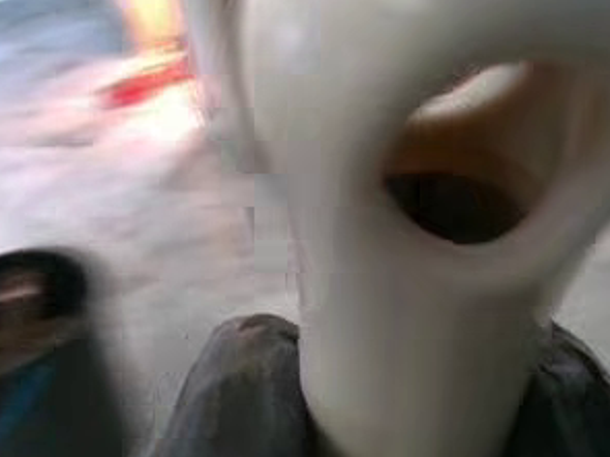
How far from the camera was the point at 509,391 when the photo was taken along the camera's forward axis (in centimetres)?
7.0

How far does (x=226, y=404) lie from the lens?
0.071m

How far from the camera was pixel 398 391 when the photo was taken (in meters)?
0.068

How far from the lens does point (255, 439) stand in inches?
2.63

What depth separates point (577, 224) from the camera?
0.215 feet

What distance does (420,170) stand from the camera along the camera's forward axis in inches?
2.64

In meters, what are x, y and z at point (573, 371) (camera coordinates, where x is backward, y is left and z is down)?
(-0.078, -0.025, 0.013)

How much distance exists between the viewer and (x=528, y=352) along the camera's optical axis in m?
0.069

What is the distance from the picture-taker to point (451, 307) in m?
0.062

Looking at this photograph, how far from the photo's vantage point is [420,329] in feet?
0.209
